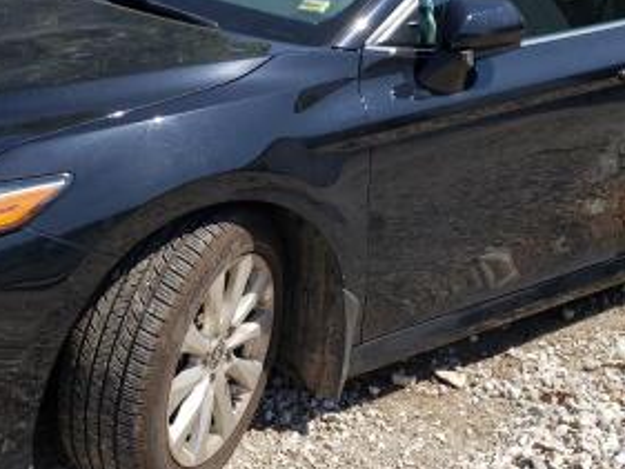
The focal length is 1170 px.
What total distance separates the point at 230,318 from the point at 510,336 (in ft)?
4.74

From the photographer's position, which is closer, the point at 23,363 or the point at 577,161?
the point at 23,363

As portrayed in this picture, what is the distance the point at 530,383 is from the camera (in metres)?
3.67

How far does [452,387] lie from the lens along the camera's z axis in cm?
360

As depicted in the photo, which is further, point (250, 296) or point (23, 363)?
point (250, 296)

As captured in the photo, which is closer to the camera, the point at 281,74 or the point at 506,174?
the point at 281,74

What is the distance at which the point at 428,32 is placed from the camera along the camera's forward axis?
9.76ft

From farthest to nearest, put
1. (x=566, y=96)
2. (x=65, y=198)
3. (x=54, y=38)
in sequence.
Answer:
(x=566, y=96), (x=54, y=38), (x=65, y=198)

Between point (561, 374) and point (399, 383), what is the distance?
21.3 inches

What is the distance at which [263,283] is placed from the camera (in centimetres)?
287

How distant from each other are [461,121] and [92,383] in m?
1.20

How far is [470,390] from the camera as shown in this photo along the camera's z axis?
3.60 m

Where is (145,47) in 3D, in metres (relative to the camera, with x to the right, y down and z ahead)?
(-0.40, -0.45, 2.78)

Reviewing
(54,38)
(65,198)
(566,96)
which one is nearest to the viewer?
(65,198)

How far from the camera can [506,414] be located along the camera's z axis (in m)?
3.49

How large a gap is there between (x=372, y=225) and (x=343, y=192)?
0.15 m

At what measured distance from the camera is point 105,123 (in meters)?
2.45

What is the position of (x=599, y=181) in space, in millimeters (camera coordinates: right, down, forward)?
(855, -162, 3563)

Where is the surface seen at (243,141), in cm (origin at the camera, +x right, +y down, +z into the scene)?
(-16, -21, 262)

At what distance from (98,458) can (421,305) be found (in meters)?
1.01

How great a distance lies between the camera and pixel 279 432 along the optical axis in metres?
3.27

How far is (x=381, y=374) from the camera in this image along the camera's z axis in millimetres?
3636

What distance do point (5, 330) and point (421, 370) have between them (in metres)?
1.66
